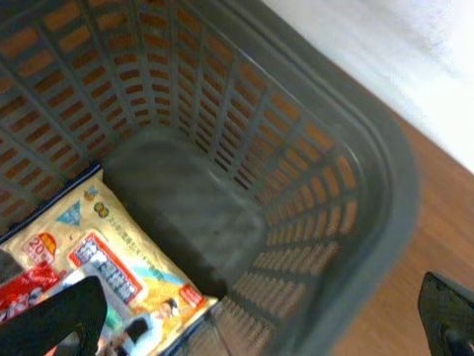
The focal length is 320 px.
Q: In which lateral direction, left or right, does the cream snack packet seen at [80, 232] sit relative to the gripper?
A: left
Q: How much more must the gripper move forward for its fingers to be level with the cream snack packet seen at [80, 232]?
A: 226mm
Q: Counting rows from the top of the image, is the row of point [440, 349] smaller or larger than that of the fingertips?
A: larger
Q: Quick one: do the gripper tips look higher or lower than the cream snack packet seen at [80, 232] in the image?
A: lower
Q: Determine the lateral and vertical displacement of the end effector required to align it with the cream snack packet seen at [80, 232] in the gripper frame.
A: left 209mm / down 142mm
